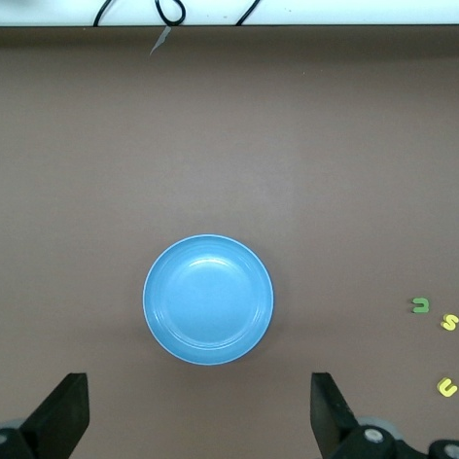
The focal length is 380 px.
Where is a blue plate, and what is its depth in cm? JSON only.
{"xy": [207, 287], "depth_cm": 58.7}
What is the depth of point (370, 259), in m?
0.592
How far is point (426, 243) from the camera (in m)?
0.591
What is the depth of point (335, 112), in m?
0.596
